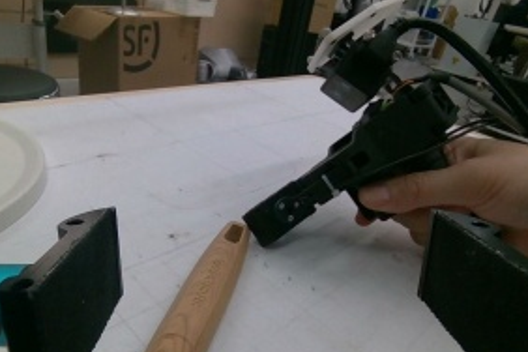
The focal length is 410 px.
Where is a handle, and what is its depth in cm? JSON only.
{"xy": [201, 308], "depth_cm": 18.0}
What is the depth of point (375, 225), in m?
0.302
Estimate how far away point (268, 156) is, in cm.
38.1
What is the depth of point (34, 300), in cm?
6.4
